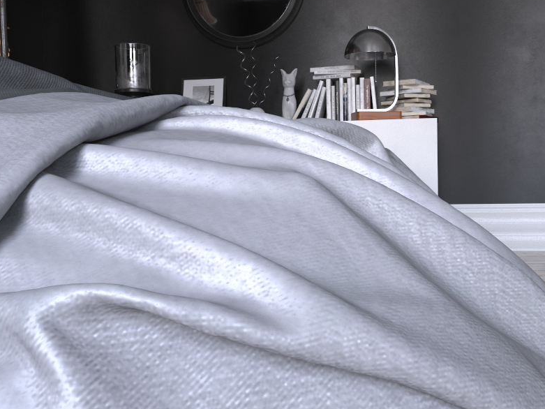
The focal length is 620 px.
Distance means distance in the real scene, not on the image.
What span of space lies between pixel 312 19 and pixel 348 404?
13.8ft

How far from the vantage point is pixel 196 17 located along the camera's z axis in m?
4.53

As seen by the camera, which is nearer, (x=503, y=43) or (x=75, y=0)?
(x=503, y=43)

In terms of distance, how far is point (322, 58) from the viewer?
4.41 meters

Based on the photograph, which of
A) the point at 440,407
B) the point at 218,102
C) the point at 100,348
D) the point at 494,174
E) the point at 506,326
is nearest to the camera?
the point at 100,348

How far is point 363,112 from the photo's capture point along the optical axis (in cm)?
373

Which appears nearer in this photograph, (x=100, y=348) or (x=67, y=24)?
(x=100, y=348)

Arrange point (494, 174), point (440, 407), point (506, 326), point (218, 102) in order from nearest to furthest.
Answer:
1. point (440, 407)
2. point (506, 326)
3. point (494, 174)
4. point (218, 102)

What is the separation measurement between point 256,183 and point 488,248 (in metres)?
0.29

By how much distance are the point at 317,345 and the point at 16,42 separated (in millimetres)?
4637

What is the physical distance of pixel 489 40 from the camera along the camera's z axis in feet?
13.7

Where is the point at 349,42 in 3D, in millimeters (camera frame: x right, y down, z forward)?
(475, -995, 3756)

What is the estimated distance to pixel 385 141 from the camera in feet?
12.2

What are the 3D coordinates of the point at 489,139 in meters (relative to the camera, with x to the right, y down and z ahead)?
(1.50, -0.45, 4.21)

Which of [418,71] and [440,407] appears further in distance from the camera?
[418,71]

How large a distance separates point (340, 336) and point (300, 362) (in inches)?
1.8

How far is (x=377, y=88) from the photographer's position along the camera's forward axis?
434 centimetres

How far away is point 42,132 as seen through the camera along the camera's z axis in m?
0.67

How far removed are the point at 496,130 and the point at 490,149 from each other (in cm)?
14

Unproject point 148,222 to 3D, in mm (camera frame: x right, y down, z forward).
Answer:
(-106, 16, 539)

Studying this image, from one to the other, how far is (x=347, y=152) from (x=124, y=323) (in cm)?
44

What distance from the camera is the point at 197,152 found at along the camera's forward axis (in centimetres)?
71

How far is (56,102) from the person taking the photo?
871 mm
